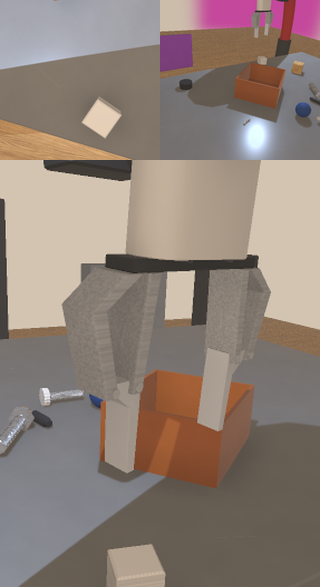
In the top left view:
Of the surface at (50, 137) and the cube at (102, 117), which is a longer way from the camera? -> The surface at (50, 137), it's more distant.
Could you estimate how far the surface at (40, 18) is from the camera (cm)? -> I'd estimate 26.9cm.
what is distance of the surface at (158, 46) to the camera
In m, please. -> Approximately 0.251m.
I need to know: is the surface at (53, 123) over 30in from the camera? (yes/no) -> no
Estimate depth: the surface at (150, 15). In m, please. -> The camera is 0.251m from the surface at (150, 15).
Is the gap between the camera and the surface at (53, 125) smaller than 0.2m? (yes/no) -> no
